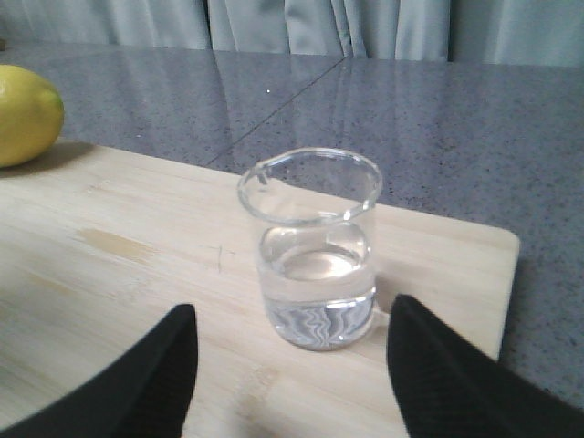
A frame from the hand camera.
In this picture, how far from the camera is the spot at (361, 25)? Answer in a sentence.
Measured from the camera, the spot at (361, 25) is 53.9 cm away.

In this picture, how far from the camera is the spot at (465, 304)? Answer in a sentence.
Measured from the camera, the spot at (465, 304) is 17.4 cm away.

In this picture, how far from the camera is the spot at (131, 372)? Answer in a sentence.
Measured from the camera, the spot at (131, 372) is 8.0 cm away.

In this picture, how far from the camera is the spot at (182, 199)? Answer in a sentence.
Measured from the camera, the spot at (182, 199) is 26.0 cm away.

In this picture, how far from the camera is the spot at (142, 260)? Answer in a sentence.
Measured from the camera, the spot at (142, 260) is 21.3 cm away.

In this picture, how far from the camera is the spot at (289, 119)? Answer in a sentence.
Measured from the camera, the spot at (289, 119) is 40.5 cm away.

